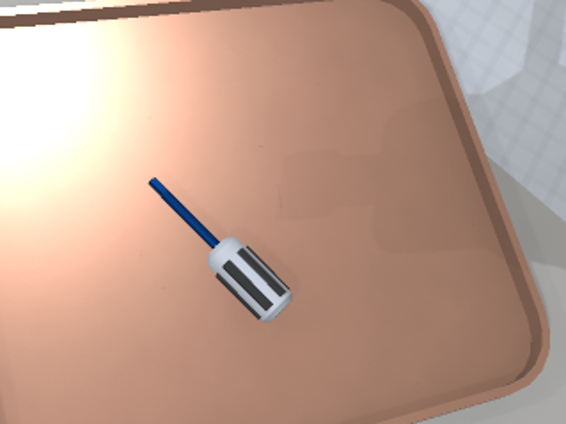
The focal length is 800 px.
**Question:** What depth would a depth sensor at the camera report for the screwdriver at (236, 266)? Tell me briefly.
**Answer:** Maybe 40.6 cm.

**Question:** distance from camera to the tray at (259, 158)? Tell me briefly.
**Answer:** The tray at (259, 158) sits about 45.5 cm away.

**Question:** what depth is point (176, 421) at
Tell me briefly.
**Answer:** I'd say 39.1 cm.

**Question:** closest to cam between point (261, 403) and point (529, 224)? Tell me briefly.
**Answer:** The closer one is point (261, 403).

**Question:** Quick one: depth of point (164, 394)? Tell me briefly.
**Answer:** 39.4 cm.

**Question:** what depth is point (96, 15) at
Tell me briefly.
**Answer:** 45.9 cm.

